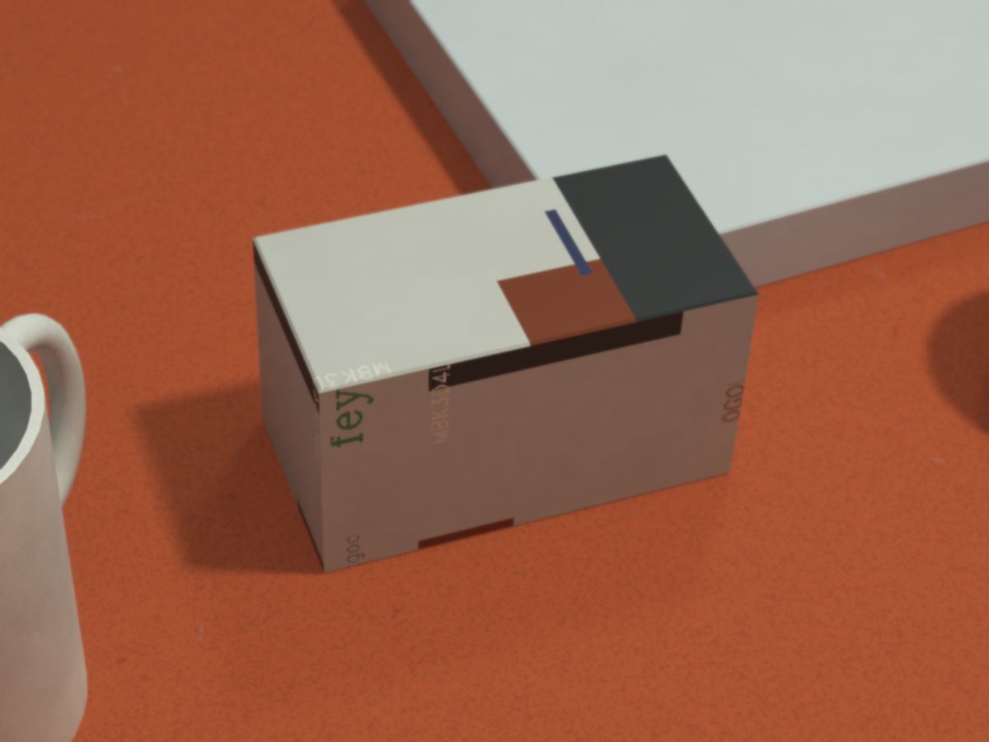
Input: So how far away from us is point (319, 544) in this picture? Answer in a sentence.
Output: The photo places point (319, 544) at a depth of 64.4cm.
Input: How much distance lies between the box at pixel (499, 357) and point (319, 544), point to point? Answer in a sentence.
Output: The box at pixel (499, 357) and point (319, 544) sit about 8.4cm from each other.
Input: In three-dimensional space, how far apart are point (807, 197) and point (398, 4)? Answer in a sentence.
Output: Measured point to point, point (807, 197) and point (398, 4) are 18.5cm apart.
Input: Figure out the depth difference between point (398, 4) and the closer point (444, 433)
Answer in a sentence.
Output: The depth of point (398, 4) exceeds that of point (444, 433) by 19.9cm.
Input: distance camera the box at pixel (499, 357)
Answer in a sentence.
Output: The photo places the box at pixel (499, 357) at a depth of 61.0cm.
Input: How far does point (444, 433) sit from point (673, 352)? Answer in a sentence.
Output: Going straight from point (673, 352) to point (444, 433) covers 7.1cm.
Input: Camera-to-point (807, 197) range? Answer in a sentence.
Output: The range from the camera to point (807, 197) is 73.3cm.
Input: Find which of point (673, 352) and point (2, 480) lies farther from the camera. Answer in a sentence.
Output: Of point (673, 352) and point (2, 480), the camera is farther from point (673, 352).
